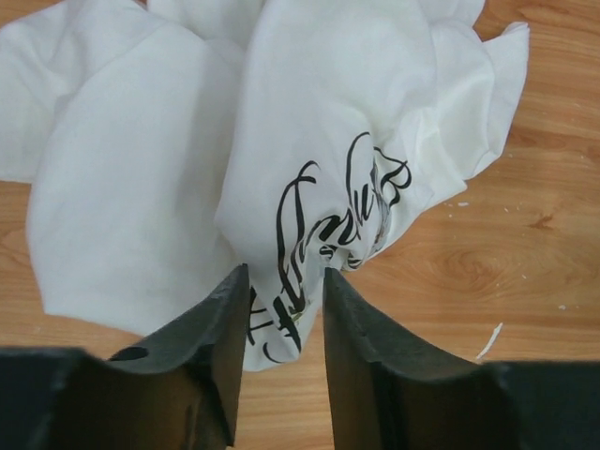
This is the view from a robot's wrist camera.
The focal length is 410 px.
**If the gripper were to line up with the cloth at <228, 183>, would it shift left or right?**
Left

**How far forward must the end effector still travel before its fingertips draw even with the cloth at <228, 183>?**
About 26 mm

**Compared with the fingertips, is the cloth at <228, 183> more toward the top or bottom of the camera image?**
Top

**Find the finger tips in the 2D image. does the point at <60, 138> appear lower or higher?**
Higher

